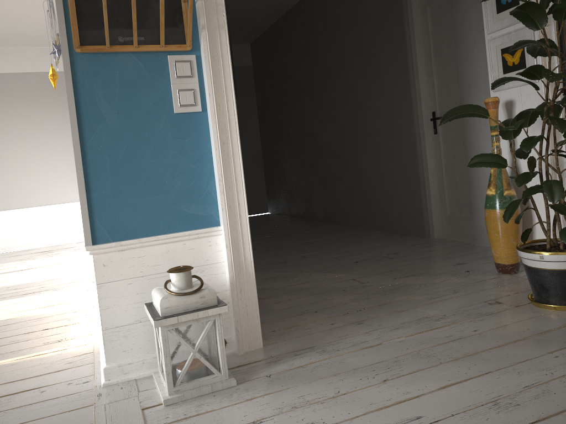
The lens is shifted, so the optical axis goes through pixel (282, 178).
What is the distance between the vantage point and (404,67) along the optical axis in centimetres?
462

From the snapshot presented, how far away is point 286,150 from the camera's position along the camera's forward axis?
7.58 metres

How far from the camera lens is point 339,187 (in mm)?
6091

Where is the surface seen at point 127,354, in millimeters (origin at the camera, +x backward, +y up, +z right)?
(-2104, -756, -669)

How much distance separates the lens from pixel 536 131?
10.0 ft

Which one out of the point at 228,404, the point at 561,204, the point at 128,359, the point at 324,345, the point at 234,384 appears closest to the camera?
the point at 228,404

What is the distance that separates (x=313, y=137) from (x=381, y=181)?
5.45ft

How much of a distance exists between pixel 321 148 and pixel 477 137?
2656 mm

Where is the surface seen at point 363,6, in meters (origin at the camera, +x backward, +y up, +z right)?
(-5.14, 1.81, 0.85)

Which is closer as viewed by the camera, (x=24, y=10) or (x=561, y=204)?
(x=561, y=204)

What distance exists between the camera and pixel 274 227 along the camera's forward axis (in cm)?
661

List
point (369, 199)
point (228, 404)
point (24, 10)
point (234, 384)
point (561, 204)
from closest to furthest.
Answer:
point (228, 404), point (234, 384), point (561, 204), point (369, 199), point (24, 10)

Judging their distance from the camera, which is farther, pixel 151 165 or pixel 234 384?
pixel 151 165

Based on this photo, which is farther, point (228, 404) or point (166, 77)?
point (166, 77)

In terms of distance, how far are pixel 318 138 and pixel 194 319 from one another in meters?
4.81

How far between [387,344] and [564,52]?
6.93ft

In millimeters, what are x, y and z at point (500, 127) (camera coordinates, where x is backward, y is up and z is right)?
(-2561, 269, 1139)

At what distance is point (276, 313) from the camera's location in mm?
2805

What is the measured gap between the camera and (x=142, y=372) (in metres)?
2.11

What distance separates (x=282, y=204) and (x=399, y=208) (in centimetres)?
328

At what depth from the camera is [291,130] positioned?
7.31 m

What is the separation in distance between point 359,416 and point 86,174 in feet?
4.63

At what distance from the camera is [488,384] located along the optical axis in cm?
172
